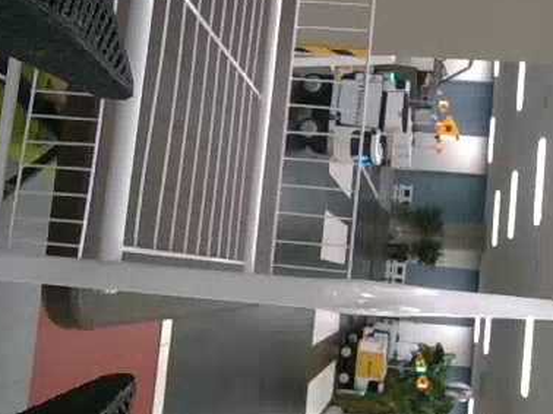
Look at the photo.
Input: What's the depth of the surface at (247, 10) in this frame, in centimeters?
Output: It's about 52.2 centimeters away.
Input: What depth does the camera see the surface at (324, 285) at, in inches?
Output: That's 11.3 inches.
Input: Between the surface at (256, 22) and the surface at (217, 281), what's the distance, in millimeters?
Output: It comes to 332 millimeters.
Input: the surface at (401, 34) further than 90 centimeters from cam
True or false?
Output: true
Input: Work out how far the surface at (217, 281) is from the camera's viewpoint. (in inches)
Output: Maybe 11.7 inches.
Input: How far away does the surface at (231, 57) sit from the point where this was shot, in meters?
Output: It's about 0.486 meters away.
